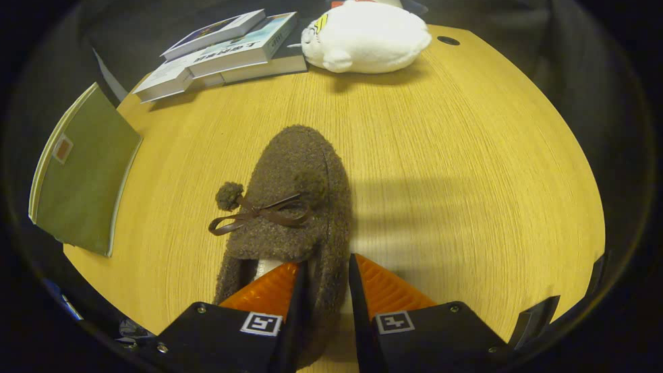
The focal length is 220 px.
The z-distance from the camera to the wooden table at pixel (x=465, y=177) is 20.4cm.
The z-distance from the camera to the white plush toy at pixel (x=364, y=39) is 22.1cm.
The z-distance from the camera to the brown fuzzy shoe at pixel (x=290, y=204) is 14.4cm.
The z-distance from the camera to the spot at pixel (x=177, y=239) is 21.2cm.
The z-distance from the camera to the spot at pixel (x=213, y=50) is 29.2cm.
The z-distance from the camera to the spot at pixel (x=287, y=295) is 9.8cm.
